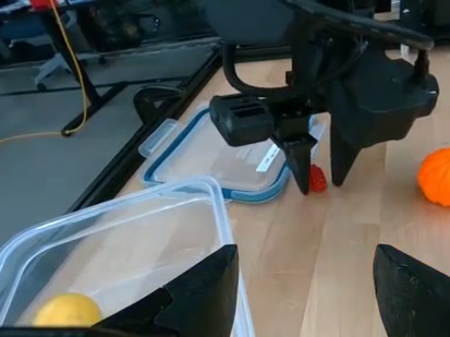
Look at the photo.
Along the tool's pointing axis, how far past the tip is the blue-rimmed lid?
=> Roughly 32.8 centimeters
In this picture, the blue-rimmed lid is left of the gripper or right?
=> Left
